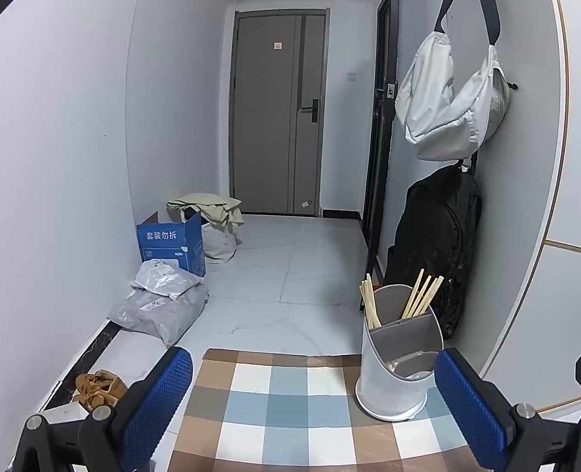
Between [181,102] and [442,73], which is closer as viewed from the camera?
[442,73]

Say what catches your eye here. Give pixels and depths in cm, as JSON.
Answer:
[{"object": "utensil holder", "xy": [398, 372], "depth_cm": 31.1}, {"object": "checked cloth", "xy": [293, 441], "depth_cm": 31.7}]

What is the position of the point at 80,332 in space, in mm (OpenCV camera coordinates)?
(-859, 349, 868)

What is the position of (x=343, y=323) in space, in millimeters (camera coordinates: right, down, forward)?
(238, 392, 1230)

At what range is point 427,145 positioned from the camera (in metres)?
0.482

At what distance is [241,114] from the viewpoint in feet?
8.148

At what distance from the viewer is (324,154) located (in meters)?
2.542

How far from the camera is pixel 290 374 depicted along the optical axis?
0.441 meters

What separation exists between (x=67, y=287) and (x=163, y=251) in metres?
0.575

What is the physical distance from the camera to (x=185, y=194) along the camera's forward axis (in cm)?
192.9

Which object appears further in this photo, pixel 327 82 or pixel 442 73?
pixel 327 82

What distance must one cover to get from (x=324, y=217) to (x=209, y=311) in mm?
1675

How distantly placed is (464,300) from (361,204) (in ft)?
7.025

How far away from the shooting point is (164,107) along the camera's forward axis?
149.2cm

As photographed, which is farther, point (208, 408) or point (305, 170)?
point (305, 170)

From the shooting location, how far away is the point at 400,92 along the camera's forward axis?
54.2cm

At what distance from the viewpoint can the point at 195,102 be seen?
1.921 meters

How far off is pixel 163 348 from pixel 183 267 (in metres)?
0.456
